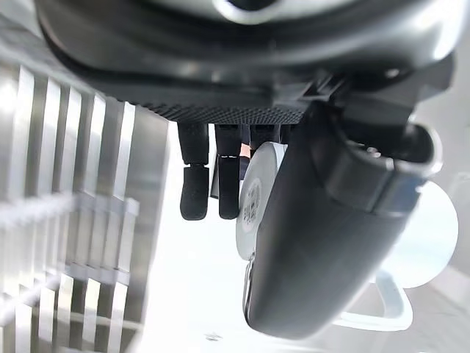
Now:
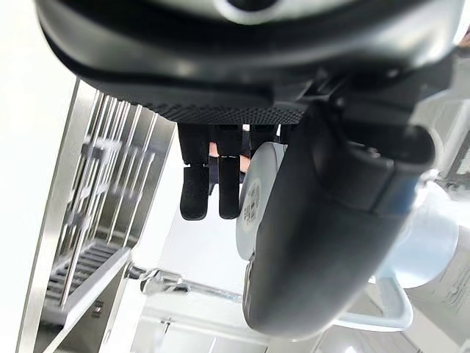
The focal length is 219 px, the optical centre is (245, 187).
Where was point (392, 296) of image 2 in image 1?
moved
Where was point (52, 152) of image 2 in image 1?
out of view
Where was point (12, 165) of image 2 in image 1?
out of view
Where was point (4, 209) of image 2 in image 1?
out of view
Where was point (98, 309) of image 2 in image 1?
out of view
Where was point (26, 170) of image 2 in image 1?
out of view
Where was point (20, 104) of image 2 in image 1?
out of view
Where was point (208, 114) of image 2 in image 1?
on the gripper
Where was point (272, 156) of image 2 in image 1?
moved
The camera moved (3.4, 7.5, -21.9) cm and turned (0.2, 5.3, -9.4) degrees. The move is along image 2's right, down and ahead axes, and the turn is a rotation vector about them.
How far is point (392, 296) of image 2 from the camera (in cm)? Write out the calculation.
Match in image 1: it moved, so can't triangulate
Depth by eye ≈ 12.0 cm
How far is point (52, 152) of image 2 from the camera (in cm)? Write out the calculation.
Match in image 1: out of view, so can't triangulate
Depth by eye ≈ 16.8 cm
